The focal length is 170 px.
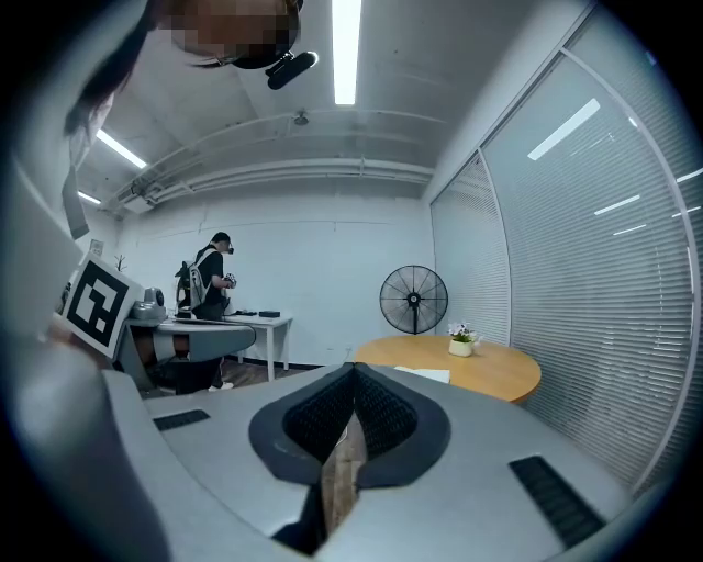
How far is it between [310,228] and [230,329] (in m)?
2.388

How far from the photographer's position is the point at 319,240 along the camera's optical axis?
231.9 cm

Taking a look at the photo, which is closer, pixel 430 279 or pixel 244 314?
pixel 430 279

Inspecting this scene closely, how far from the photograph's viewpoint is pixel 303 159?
72.84 inches

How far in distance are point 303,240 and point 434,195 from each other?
76.25 inches

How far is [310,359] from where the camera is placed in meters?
2.167

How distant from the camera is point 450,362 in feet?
2.318

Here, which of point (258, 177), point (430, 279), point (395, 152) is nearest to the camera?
point (430, 279)

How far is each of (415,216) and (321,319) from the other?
2.080m

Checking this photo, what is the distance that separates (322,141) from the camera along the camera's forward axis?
7.036 feet

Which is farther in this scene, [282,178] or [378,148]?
[378,148]

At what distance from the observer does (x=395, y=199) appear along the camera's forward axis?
2426mm

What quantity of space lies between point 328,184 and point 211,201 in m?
2.266

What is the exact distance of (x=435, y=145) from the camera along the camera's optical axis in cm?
179.9

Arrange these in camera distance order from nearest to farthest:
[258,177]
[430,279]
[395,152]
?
[430,279] → [258,177] → [395,152]

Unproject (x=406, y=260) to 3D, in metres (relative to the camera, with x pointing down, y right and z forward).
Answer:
(-0.297, 0.748, 2.300)

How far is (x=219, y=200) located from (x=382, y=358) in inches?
140.82

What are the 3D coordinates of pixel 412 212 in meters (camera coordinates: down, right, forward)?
(-1.076, 0.900, 2.398)

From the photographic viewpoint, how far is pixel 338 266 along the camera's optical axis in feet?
7.501

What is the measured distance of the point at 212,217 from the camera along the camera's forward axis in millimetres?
2323

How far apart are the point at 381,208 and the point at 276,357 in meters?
2.706

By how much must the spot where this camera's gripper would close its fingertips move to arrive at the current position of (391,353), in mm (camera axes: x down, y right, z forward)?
(354, 214, 770)

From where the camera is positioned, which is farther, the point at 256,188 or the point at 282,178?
the point at 256,188

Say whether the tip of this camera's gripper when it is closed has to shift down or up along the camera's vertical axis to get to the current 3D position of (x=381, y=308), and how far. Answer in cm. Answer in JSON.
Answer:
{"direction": "down", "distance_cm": 27.1}

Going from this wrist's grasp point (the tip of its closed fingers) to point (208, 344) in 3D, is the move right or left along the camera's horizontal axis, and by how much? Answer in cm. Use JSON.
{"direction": "left", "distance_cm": 13.7}

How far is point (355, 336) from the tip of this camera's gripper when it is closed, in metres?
2.208

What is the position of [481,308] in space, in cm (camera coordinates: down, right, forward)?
(23.6, 108.7, 121.0)
